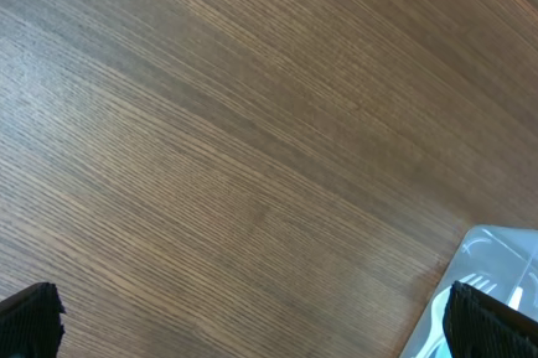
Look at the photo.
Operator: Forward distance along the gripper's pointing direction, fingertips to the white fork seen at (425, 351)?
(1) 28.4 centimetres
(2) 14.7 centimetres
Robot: 2
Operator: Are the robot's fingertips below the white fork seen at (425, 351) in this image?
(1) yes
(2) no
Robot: 2
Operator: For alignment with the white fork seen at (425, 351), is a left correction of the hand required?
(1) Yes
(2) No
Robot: 2
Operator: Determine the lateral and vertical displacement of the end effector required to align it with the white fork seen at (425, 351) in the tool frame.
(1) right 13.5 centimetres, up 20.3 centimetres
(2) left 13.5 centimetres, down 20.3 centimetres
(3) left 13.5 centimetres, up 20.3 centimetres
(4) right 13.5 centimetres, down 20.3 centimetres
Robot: 4
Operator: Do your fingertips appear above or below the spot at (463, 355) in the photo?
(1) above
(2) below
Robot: 1
